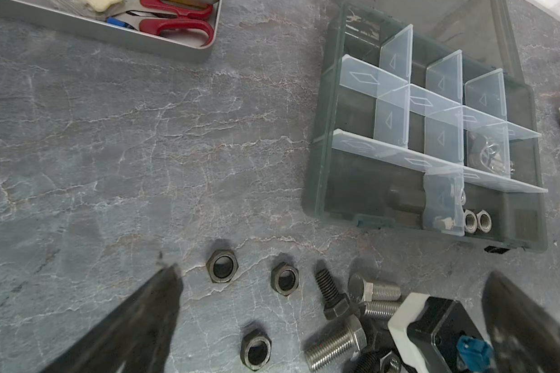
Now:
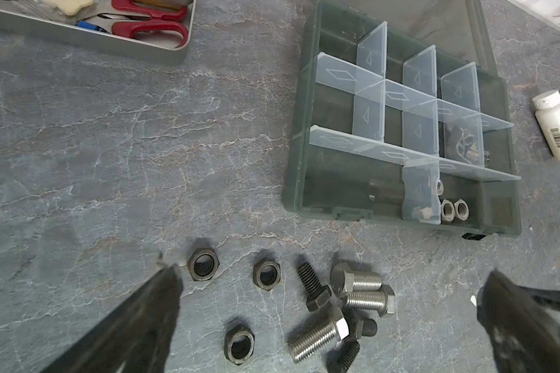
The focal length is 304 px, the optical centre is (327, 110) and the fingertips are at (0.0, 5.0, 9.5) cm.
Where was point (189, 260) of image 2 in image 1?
[208, 261]
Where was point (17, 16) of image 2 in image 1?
[50, 11]
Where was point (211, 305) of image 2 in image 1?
[228, 308]
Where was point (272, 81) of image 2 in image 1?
[295, 82]
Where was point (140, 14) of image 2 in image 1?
[166, 11]
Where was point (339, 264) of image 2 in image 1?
[358, 272]
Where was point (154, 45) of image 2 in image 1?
[180, 43]
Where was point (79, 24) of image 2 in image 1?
[108, 20]
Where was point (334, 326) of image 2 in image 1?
[351, 336]
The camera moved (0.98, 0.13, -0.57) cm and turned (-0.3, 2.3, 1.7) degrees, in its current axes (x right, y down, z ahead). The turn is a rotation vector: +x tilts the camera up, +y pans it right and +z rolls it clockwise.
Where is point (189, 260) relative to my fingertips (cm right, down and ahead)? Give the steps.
In image 1: (208, 261)
Lens distortion: small
Corrected for the turn = (208, 261) rotated by (0.3, -2.3, -1.7) degrees = (199, 265)
Parallax in x = 199 − 189 = 10 px
Pixels from centre = 199 − 327 = -128 px
Depth = (focal length × move right − pixels from centre × move ahead) / parallax = (304 × 0.98 − (-128) × (-0.57)) / 10 = (297.92 − 72.96) / 10 = 224.96 / 10 = 22.5 cm
Right of the camera ≈ -10.3 cm
Down from the camera ≈ 10.4 cm
Offset = (right, down, depth) − fingertips = (-10.3, 10.4, 22.5) − (0.0, 5.0, 9.5) = (-10.3, 5.4, 13.0) cm
Between the fingers? no
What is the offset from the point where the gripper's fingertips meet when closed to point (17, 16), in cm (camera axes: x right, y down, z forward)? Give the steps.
In image 1: (50, 11)
Lens distortion: small
Corrected for the turn = (50, 11) rotated by (0.3, -2.3, -1.7) degrees = (23, 14)
Parallax in x = 23 − 17 = 6 px, too small to triangulate
Depth by eye ≈ 20.0 cm
Right of the camera ≈ -20.6 cm
Down from the camera ≈ -5.9 cm
Offset = (right, down, depth) − fingertips = (-20.6, -5.9, 20.0) − (0.0, 5.0, 9.5) = (-20.6, -10.9, 10.5) cm
Between the fingers? no
